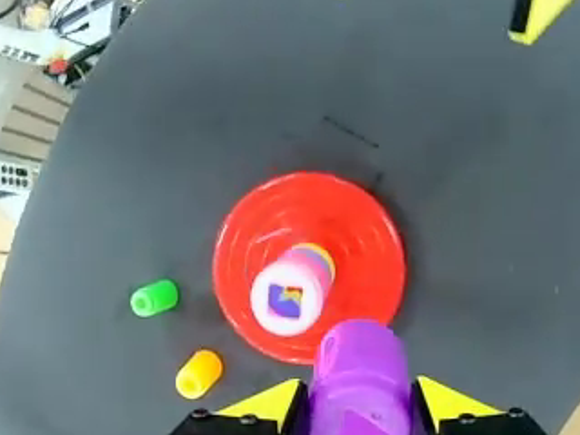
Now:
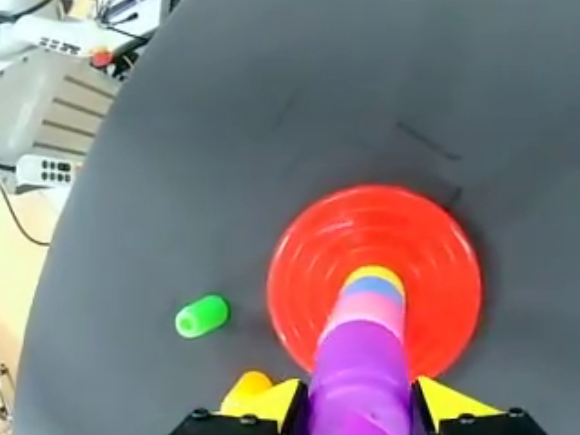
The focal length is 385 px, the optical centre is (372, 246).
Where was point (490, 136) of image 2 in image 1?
[408, 126]
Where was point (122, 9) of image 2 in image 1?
[74, 19]
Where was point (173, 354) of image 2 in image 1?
[129, 338]
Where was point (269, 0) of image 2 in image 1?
[211, 11]
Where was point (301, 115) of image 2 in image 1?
[239, 114]
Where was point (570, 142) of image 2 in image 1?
[484, 128]
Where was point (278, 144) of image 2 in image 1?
[218, 141]
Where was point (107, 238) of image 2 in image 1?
[66, 236]
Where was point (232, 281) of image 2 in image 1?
[180, 265]
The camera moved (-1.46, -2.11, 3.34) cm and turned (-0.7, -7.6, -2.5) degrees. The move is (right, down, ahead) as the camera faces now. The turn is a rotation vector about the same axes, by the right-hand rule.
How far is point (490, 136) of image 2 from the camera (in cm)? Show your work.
Match in image 1: (408, 126)
Lens distortion: too large to triangulate
Estimated depth: about 30.0 cm
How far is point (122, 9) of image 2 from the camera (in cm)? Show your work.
Match in image 1: (74, 19)
Lens distortion: too large to triangulate
Estimated depth: about 69.1 cm
